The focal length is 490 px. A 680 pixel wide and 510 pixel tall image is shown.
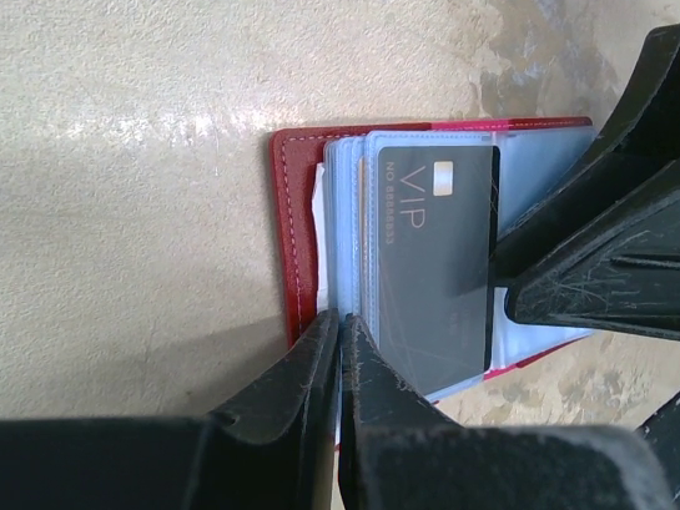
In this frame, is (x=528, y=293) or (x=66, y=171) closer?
(x=66, y=171)

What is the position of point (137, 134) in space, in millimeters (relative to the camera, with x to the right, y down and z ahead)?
(-49, -30, 121)

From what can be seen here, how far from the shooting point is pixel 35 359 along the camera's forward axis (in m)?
0.116

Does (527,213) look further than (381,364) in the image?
Yes

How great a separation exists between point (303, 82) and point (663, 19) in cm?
22.6

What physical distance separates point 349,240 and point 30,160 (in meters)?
0.081

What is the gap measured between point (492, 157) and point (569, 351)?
0.121 meters

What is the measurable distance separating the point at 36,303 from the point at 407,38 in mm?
133

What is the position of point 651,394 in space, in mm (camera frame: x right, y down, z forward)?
(193, 87, 290)

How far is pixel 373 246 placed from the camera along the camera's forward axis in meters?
0.148

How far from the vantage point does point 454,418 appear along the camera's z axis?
0.640 feet

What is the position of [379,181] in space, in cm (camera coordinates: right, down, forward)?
(1.2, -2.2, 14.5)

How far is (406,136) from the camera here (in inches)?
5.81

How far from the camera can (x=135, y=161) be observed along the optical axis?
0.399 feet

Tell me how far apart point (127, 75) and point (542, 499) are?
0.406ft

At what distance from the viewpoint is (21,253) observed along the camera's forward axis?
0.112 metres

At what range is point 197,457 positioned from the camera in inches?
1.30

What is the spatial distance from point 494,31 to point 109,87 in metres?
0.140

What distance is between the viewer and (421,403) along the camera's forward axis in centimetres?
8.1

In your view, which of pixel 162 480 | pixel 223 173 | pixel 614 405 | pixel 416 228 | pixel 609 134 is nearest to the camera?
pixel 162 480

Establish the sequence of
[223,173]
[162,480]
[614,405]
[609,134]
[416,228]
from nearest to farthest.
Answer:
[162,480] → [223,173] → [416,228] → [609,134] → [614,405]

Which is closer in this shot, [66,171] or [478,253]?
[66,171]

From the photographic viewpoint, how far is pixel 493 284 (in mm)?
179
